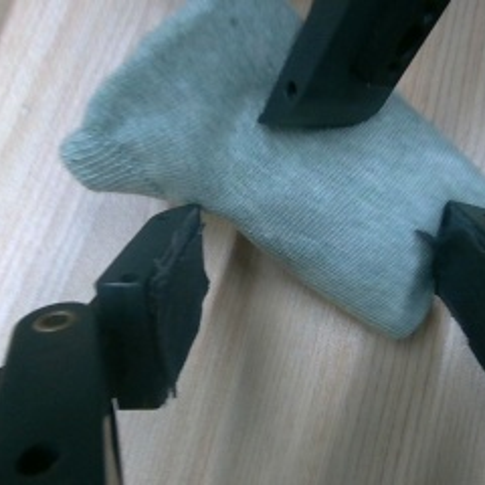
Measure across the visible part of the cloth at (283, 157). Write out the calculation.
Physical size ≈ 7.3 cm
Endpoints: (130, 58), (432, 254)
Size in the image = sqrt((432 - 130)^2 + (254 - 58)^2) = 360 px
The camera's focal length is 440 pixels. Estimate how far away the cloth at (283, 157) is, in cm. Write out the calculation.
Depth = focal length * physical size / size in the image = 440 * 7.3 / 360 = 8.9 cm
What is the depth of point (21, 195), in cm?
11.9
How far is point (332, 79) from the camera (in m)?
0.081
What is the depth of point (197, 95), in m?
0.095
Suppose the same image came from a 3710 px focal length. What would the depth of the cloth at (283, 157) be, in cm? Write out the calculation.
Depth = focal length * physical size / size in the image = 3710 * 7.3 / 360 = 75.2 cm
